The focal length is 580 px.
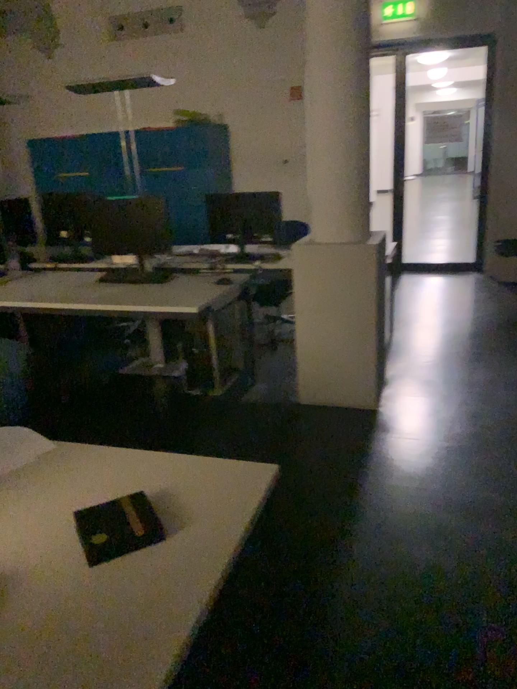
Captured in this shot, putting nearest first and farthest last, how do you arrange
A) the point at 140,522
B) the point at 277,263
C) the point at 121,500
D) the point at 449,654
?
the point at 140,522
the point at 121,500
the point at 449,654
the point at 277,263

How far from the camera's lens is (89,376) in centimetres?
405

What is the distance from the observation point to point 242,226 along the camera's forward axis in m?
3.98

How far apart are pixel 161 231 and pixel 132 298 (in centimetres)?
60

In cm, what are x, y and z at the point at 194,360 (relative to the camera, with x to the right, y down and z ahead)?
(-37, 14, 335)

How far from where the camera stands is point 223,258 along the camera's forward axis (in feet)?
13.1

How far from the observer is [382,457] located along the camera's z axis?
2795 mm

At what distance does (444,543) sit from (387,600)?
0.38 meters

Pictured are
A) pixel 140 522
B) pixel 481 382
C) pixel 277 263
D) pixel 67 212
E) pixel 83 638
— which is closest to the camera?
pixel 83 638

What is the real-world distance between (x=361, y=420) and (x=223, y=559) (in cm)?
222

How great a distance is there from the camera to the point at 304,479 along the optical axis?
8.67ft

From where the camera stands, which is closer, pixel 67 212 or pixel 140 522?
pixel 140 522

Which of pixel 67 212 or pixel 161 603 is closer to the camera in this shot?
pixel 161 603

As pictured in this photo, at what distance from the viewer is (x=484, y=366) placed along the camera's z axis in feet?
12.5

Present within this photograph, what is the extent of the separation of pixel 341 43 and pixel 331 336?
4.99 feet

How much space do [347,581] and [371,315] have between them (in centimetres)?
151

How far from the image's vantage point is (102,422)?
133 inches

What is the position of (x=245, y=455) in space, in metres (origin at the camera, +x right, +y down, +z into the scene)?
(-0.06, 0.59, 2.90)

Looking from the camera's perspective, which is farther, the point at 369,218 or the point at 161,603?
the point at 369,218

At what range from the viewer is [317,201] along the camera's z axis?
3.12 m

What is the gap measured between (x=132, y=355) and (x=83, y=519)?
3257mm

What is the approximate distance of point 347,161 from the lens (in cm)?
309

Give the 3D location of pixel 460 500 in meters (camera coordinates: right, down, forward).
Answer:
(0.86, 0.69, 2.43)
